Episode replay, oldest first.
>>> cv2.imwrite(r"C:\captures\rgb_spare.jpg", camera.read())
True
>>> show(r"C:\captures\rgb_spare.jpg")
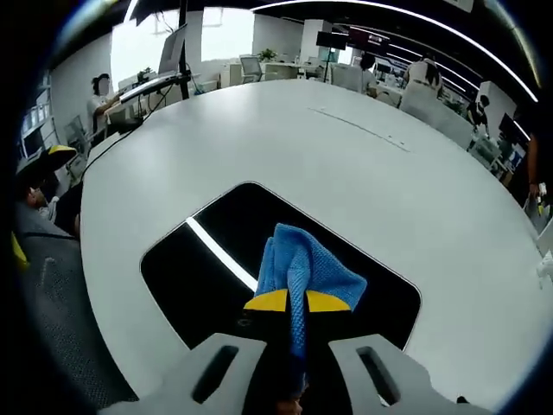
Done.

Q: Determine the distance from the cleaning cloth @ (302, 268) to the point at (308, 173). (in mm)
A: ~146 millimeters.
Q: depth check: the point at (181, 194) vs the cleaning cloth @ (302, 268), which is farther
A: The point at (181, 194).
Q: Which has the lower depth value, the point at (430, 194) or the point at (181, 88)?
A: The point at (430, 194).
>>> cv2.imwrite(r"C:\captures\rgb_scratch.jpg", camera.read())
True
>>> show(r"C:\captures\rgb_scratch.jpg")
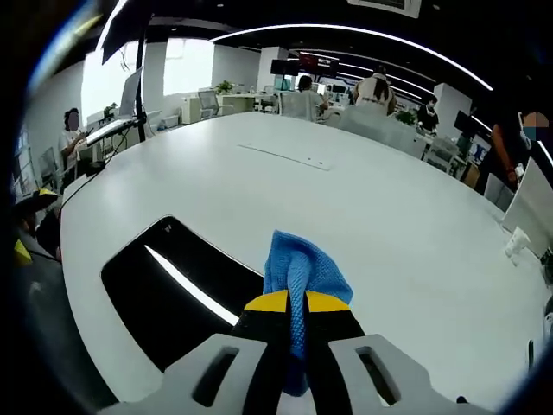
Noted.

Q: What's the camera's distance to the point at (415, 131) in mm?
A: ~805 millimeters.
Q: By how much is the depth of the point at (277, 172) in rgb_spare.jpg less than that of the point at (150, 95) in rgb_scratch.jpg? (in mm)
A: 2716 millimeters.
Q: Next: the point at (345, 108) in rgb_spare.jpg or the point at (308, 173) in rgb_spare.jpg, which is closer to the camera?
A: The point at (308, 173) in rgb_spare.jpg.
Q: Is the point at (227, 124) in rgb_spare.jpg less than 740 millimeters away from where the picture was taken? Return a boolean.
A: True
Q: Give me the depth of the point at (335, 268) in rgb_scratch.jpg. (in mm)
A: ~119 millimeters.
